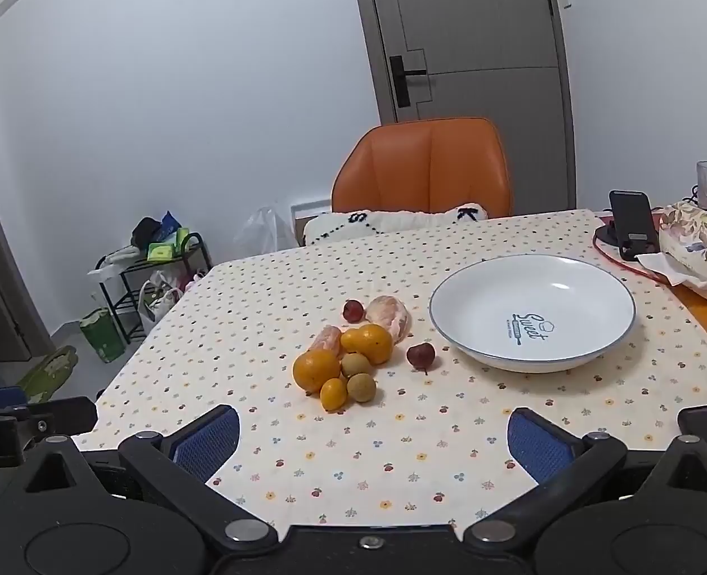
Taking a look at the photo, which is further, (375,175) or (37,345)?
(37,345)

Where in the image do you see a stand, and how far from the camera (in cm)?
(635,224), 49.6 cm

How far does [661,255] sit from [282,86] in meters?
1.726

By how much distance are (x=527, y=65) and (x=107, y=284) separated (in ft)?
8.040

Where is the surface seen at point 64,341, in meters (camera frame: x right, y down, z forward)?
(-2.029, 0.348, 2.415)

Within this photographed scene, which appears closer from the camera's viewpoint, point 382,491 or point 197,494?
point 197,494

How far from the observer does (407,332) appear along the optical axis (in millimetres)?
448

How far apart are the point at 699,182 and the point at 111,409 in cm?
85.7

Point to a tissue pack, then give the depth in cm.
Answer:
(706, 247), 35.4 cm

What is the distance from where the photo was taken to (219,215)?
6.726ft

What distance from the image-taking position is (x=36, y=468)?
62 millimetres

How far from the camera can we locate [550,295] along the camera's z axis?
0.432m

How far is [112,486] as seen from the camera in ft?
0.247

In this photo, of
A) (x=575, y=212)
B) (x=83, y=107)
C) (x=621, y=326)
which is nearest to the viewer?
(x=621, y=326)

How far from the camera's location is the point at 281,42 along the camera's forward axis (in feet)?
5.424

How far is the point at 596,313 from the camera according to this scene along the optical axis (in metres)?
0.378

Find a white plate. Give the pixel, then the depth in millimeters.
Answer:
(531, 312), 420 millimeters

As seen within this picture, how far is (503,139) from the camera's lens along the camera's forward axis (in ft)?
5.755

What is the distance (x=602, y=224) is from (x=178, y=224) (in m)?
1.988

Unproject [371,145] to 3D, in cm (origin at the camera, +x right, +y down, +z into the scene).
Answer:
(4.4, -37.5, 106.8)
